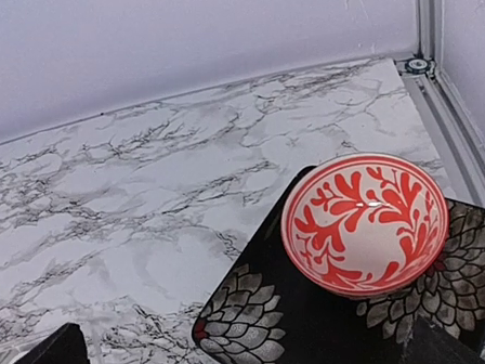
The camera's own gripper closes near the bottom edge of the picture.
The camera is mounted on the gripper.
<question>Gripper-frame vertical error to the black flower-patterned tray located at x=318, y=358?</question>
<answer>down: 0.138 metres</answer>
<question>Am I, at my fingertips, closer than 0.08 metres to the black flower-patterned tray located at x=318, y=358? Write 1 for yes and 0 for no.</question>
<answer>0</answer>
